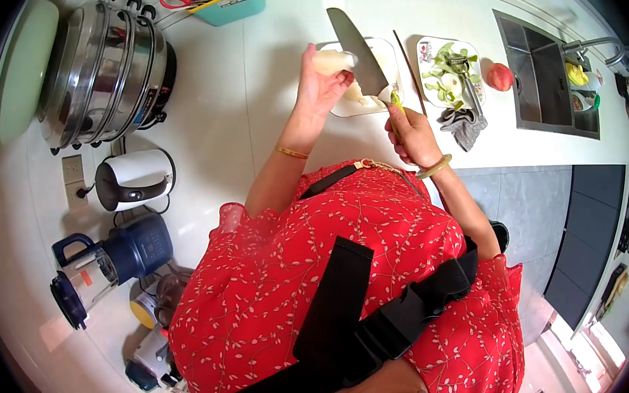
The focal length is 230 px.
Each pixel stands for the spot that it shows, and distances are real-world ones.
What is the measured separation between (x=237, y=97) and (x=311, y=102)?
324mm

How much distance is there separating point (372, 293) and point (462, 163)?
58.36 inches

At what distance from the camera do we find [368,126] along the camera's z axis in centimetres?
52.0

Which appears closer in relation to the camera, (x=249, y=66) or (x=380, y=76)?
(x=380, y=76)

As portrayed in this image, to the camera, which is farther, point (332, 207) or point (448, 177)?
point (448, 177)

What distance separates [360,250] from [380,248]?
0.021m

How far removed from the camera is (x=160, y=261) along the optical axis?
0.613 meters

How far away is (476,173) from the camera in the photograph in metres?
1.245

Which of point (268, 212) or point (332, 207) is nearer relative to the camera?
point (332, 207)

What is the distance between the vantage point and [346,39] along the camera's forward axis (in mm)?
289

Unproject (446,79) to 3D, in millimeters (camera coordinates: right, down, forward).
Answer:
(330, -291, 450)

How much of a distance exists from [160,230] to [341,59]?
2.403 ft

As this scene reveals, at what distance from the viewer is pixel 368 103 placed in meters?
0.502

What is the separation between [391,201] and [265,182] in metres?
0.195

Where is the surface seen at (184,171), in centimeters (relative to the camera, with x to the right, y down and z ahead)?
(-40.2, -7.6, 62.6)

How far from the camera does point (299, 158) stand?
14.04 inches

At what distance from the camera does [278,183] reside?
34.4cm

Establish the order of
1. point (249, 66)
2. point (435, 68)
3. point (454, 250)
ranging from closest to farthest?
point (454, 250)
point (435, 68)
point (249, 66)

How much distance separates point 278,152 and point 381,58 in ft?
1.154

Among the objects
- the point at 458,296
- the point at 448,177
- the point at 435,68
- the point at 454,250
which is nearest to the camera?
the point at 458,296

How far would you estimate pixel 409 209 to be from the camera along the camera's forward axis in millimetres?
216

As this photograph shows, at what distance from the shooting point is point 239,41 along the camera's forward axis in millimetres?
506

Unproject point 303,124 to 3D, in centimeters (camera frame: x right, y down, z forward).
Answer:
(-1.6, -11.1, 33.9)
